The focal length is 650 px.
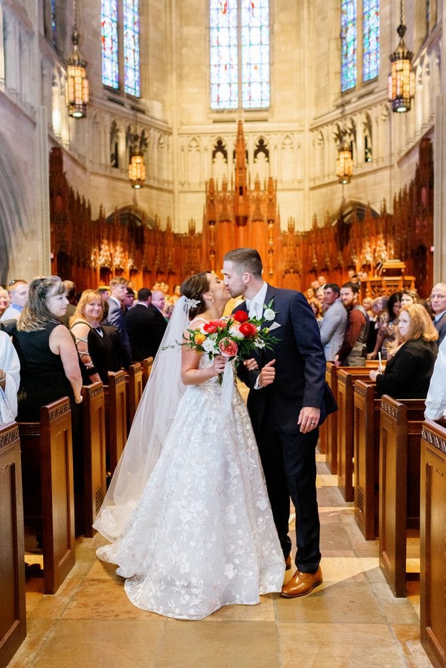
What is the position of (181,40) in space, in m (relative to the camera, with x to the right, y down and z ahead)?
(-1.32, -9.30, 20.61)

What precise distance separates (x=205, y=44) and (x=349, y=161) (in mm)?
7943

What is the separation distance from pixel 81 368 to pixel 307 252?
13.9 metres

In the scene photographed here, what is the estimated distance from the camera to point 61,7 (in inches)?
613

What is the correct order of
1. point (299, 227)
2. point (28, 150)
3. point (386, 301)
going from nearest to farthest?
point (386, 301), point (28, 150), point (299, 227)

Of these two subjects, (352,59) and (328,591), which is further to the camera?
(352,59)

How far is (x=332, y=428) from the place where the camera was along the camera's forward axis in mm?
5902

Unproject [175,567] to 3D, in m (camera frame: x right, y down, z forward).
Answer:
(-0.22, 1.11, 3.10)

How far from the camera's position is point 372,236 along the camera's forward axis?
1573 cm

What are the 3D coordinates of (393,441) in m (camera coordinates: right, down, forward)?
(0.87, 0.55, 3.32)

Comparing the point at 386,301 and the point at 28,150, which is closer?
the point at 386,301

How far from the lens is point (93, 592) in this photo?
3.35 meters

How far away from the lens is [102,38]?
18.2m

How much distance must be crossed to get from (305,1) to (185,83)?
4380mm

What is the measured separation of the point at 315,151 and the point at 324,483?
16.2 metres

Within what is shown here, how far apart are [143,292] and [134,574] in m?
3.83

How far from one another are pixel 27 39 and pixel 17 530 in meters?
12.5

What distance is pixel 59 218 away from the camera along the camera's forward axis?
44.3 ft

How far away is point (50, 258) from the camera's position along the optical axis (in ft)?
42.3

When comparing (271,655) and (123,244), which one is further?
(123,244)

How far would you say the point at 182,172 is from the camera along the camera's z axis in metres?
20.6

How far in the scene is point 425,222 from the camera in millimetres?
12938

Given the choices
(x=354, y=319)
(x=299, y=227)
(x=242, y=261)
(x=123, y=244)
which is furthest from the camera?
(x=299, y=227)
